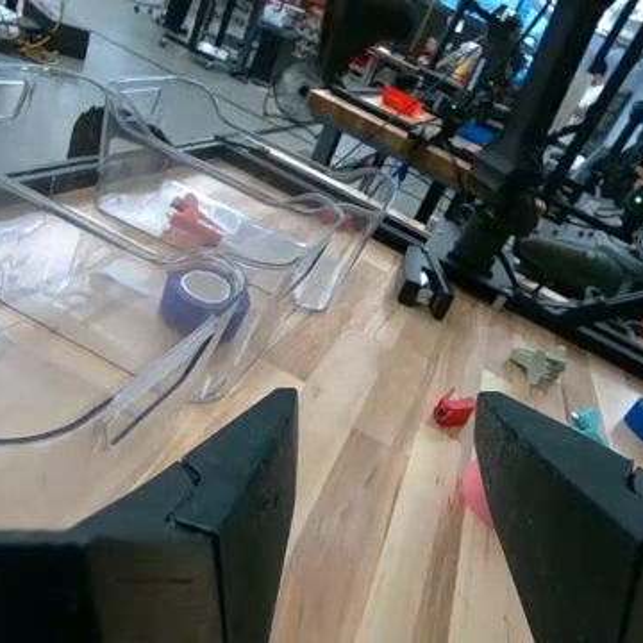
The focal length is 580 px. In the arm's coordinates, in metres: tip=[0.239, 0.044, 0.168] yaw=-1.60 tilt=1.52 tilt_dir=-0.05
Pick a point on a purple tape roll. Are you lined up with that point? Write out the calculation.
Purple tape roll: at (200, 293)
Where the gripper would land if lowered straight down: below the picture
Gap right in the picture: about -0.069 m
Gap up in the picture: about 0.296 m
Picture right, in the arm's axes = (cos(yaw), sin(yaw)) = (cos(-1.60), sin(-1.60)) = (-0.029, -1.000)
Picture up, in the arm's axes = (-sin(yaw), cos(yaw)) = (1.000, -0.029)
Move = gap right * picture right + gap up * picture up = -0.069 * (-0.029, -1.000) + 0.296 * (1.000, -0.029) = (0.298, 0.060) m
Target = tip + move = (0.239, 0.044) + (0.298, 0.060) = (0.537, 0.104) m
Length of the move = sqrt(0.298^2 + 0.060^2) = 0.304 m
Lined up (within 0.02 m)? 0.304 >= 0.02, so no
